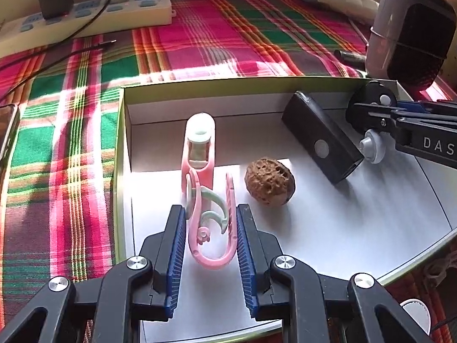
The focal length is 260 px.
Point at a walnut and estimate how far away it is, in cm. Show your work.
Location: (269, 181)
Edges: (248, 164), (289, 198)
Span in pixels = √((289 - 248)² + (198 - 164)²) = 53 px
Physical span ≈ 3.0 cm
Depth = focal length × physical span / span in pixels = 260 × 3.0 / 53 = 14.7 cm
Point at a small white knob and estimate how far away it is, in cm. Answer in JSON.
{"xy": [373, 148], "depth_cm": 16.3}
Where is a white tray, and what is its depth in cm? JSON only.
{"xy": [358, 231], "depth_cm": 14.0}
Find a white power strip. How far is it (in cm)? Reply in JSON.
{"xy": [83, 21], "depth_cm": 26.5}
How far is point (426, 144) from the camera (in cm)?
10.3
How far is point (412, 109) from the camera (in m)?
0.16
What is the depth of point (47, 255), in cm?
11.9
